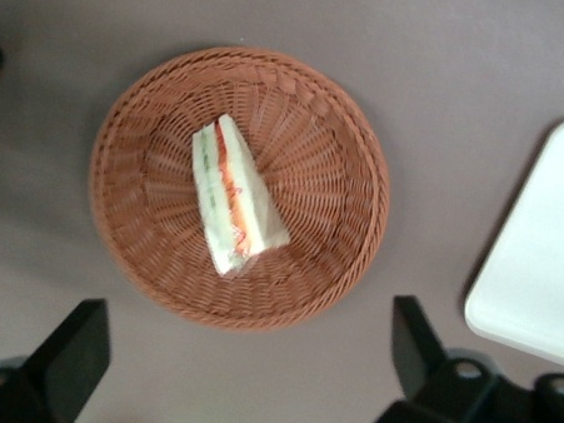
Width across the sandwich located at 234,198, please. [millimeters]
65 millimeters
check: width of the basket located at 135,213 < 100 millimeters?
no
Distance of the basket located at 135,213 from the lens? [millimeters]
515 millimeters
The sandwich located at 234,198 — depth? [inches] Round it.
17 inches
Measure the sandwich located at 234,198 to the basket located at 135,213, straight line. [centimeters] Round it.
14 centimeters
